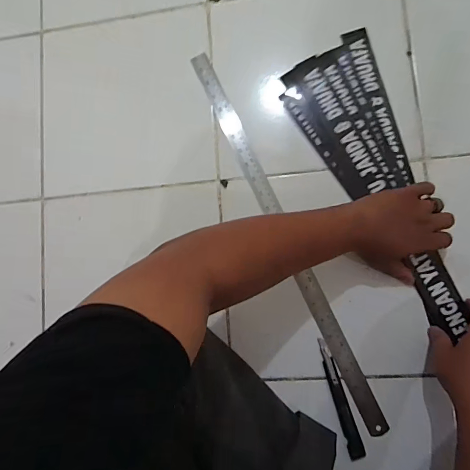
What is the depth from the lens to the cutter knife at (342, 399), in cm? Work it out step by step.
Opposite edges: (322, 338), (358, 460)
Real size parallel to the image plane ≈ 17.7 cm
Apparent size = √((358 − 322)² + (460 − 338)²) = 127 px
Focal length ≈ 370 px
Depth = focal length × real size / apparent size = 370 × 17.7 / 127 = 51.6 cm
